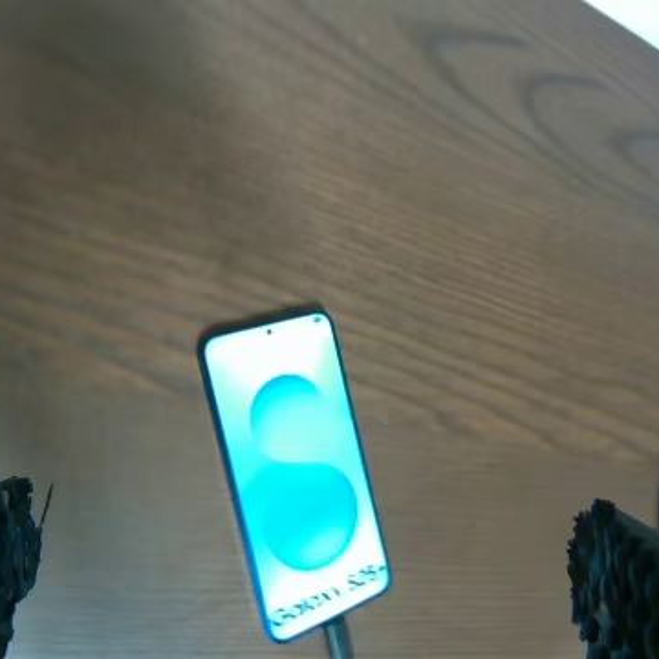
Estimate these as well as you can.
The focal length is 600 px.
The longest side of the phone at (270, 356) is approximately 6.2 inches.
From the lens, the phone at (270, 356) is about 11.9 inches away.
